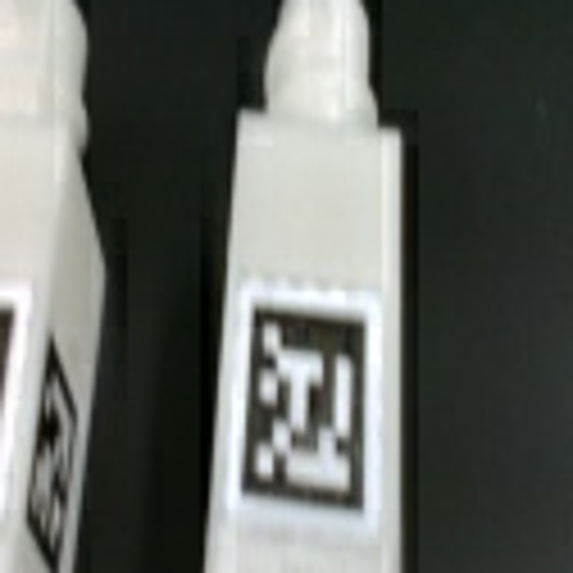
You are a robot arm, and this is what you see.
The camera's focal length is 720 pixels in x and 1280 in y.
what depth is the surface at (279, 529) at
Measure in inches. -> 4 in
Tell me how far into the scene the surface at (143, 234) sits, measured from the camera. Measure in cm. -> 16 cm
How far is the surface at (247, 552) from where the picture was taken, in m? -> 0.11 m
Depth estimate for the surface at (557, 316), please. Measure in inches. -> 6 in
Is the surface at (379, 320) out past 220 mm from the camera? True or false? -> false
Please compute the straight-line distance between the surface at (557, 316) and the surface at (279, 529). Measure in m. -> 0.08 m
